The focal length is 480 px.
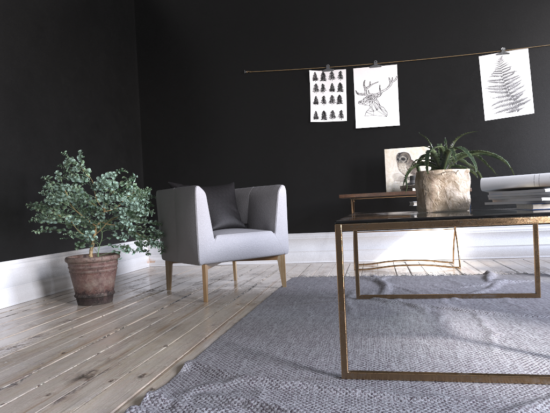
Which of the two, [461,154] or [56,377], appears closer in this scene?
[56,377]

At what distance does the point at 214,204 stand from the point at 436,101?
274 cm

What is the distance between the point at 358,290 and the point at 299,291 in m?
0.52

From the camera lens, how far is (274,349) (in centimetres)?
208

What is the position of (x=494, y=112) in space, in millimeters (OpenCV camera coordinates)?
(2226, -1053, 4831)

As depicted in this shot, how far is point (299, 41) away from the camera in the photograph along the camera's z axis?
522 centimetres

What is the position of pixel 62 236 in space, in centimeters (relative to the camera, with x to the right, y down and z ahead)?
(-185, 18, 413)

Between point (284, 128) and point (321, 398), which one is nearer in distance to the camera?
point (321, 398)

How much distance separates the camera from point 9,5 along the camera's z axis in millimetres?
3640

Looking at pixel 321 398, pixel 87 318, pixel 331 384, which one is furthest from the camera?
pixel 87 318

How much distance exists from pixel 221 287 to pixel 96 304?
0.96m

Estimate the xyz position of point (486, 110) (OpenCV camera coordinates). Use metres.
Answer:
(2.15, -1.07, 4.84)

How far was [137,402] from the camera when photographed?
158 cm

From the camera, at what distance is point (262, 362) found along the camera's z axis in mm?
1905

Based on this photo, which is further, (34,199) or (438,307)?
(34,199)

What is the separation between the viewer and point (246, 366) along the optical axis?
187 centimetres

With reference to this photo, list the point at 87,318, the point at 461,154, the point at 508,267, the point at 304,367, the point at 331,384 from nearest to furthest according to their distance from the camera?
the point at 331,384 → the point at 304,367 → the point at 461,154 → the point at 87,318 → the point at 508,267

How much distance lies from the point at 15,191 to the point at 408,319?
117 inches

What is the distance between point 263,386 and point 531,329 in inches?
53.0

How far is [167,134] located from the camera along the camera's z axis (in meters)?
5.56

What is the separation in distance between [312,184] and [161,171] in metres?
1.79

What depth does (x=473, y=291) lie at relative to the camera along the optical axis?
3156 millimetres

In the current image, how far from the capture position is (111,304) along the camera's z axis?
3.35m
